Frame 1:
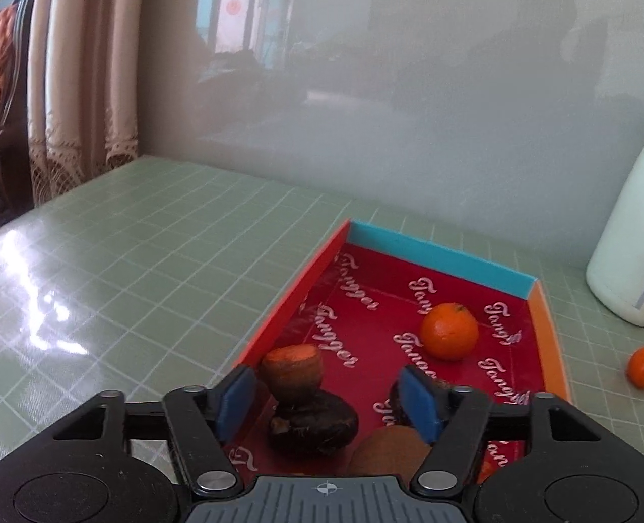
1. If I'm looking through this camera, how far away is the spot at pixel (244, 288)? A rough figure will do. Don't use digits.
Twenty-nine centimetres
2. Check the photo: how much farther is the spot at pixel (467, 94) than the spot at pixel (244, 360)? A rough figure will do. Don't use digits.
Twenty-five centimetres
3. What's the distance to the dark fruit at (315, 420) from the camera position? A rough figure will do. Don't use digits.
Sixteen centimetres
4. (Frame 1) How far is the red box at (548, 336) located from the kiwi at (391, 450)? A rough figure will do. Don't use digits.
Fourteen centimetres
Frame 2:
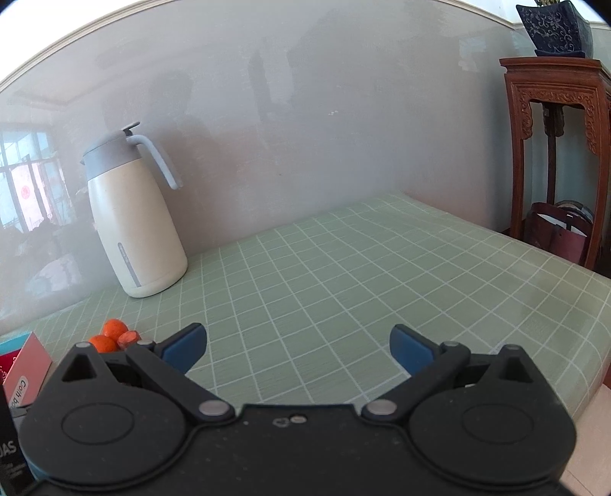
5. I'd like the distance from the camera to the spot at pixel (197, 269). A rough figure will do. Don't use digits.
Forty-five centimetres
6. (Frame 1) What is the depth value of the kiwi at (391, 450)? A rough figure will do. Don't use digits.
Fourteen centimetres
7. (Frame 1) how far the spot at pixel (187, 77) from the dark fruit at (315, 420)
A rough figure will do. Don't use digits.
Fifty-five centimetres
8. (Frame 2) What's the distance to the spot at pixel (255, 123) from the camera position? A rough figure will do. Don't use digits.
Forty-eight centimetres
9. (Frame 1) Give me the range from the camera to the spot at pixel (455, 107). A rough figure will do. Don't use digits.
Forty-three centimetres
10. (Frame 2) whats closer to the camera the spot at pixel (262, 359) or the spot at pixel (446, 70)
The spot at pixel (262, 359)
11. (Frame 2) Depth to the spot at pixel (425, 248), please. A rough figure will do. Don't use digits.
Thirty-five centimetres
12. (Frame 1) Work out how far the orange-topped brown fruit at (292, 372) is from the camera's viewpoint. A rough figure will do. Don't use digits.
Seventeen centimetres
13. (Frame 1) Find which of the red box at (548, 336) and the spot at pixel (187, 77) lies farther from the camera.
The spot at pixel (187, 77)
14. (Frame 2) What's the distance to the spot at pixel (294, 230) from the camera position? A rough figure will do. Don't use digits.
Fifty centimetres
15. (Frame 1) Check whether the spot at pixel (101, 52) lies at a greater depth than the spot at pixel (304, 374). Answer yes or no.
Yes
